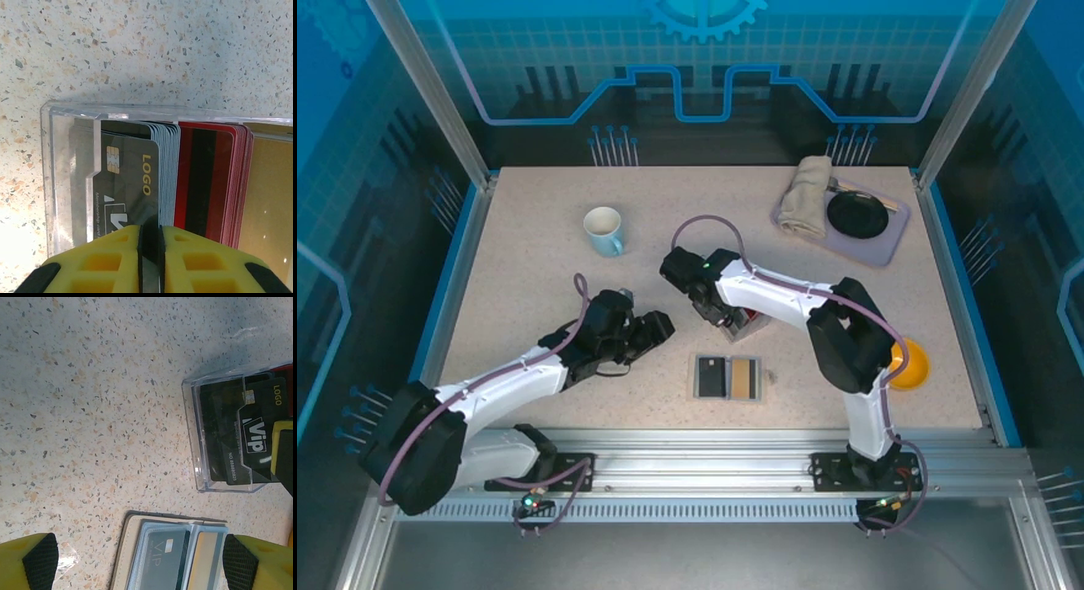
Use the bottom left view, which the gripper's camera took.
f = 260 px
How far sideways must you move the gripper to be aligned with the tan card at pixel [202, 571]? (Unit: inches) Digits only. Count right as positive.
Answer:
+2.4
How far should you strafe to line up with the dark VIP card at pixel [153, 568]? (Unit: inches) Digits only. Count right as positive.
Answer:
+0.4
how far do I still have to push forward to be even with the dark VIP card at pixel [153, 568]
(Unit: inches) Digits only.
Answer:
2.7
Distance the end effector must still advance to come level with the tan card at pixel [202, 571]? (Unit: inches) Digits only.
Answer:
4.0
